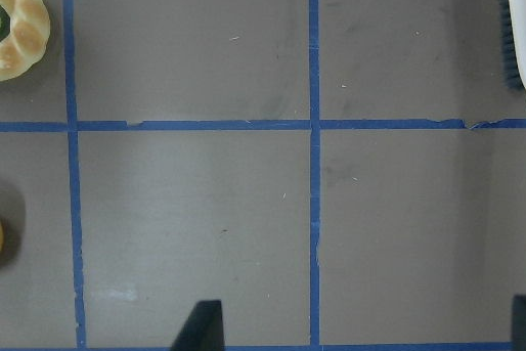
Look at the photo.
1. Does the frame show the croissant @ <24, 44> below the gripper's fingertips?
No.
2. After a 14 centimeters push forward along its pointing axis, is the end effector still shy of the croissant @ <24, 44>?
yes
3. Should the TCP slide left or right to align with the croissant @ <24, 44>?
Left, no doubt.
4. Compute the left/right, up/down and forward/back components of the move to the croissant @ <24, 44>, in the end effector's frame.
The gripper should go 30.3 centimeters left, 11.5 centimeters up and 29.7 centimeters forward.
